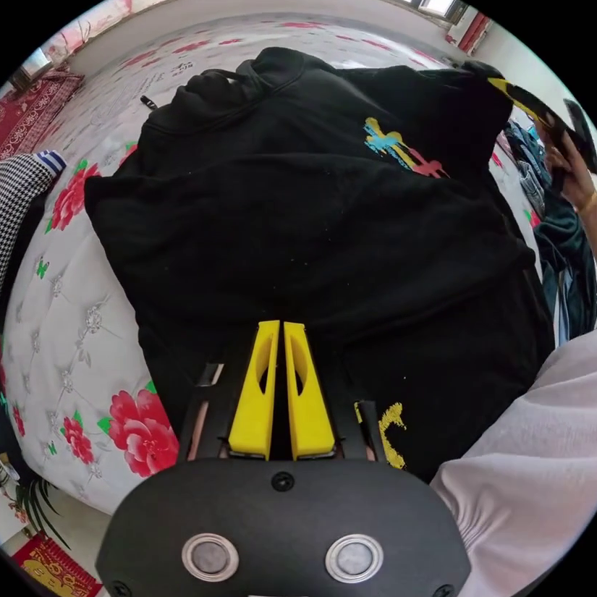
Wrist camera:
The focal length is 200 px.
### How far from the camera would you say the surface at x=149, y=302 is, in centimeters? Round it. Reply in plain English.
Looking through the camera, the surface at x=149, y=302 is about 17 centimeters away.

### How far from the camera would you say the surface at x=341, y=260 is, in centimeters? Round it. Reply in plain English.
Looking through the camera, the surface at x=341, y=260 is about 19 centimeters away.

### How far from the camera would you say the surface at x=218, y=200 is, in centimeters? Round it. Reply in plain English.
Looking through the camera, the surface at x=218, y=200 is about 19 centimeters away.

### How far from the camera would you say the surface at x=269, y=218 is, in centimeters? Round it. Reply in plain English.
Looking through the camera, the surface at x=269, y=218 is about 19 centimeters away.

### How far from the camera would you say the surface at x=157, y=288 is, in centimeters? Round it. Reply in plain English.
Looking through the camera, the surface at x=157, y=288 is about 17 centimeters away.

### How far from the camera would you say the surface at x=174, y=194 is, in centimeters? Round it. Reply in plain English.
Looking through the camera, the surface at x=174, y=194 is about 19 centimeters away.

